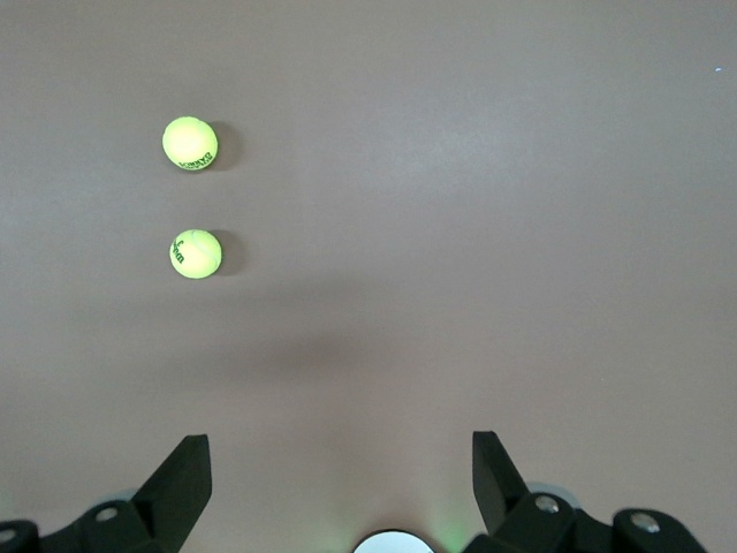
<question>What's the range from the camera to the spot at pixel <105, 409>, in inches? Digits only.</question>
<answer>27.3</answer>
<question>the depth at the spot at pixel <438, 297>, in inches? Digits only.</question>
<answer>25.9</answer>
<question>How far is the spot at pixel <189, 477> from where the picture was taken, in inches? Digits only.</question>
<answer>5.2</answer>
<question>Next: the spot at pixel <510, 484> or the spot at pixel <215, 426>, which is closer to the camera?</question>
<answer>spot at pixel <510, 484></answer>
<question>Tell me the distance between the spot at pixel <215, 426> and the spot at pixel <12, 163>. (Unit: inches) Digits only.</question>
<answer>19.1</answer>
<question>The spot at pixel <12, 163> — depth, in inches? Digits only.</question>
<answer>24.8</answer>
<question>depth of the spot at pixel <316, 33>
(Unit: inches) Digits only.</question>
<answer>23.7</answer>
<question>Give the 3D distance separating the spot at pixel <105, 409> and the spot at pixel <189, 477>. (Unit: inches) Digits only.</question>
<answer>26.9</answer>
